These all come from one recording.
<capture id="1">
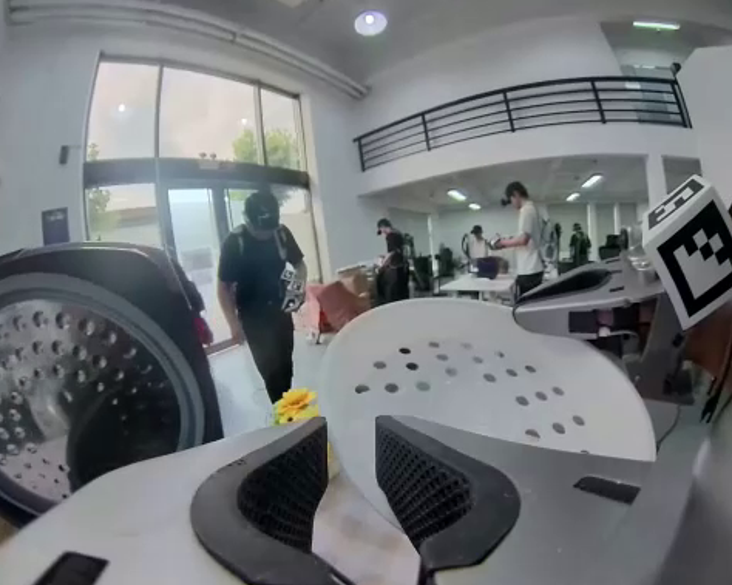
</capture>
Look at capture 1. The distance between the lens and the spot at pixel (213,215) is 2.81 m.
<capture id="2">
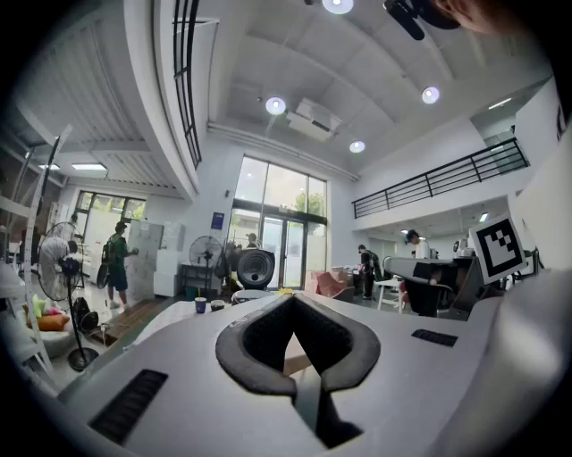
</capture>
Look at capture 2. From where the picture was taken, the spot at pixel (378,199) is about 4.51 m away.
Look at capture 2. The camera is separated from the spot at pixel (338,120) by 3.37 m.
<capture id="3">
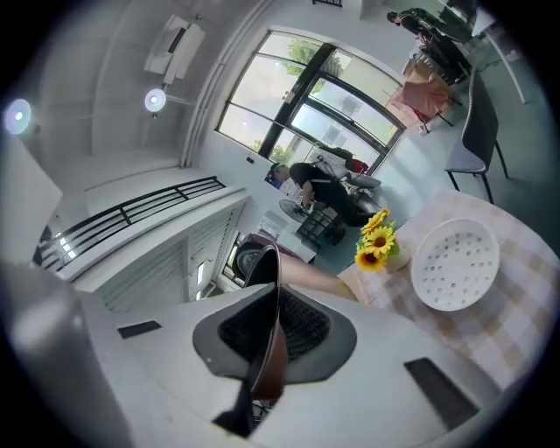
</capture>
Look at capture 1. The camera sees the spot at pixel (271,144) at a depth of 3.48 m.
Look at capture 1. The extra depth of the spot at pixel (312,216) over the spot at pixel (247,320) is 3.04 m.
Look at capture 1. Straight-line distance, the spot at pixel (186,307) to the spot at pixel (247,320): 1.27 m.
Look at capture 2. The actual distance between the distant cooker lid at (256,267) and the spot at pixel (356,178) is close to 6.06 m.
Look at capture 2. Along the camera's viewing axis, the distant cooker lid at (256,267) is 0.87 m out.
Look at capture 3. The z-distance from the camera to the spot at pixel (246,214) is 3.84 m.
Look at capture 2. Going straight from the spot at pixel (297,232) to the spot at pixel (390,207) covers 3.38 m.
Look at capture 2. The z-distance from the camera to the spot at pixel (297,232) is 4.64 m.
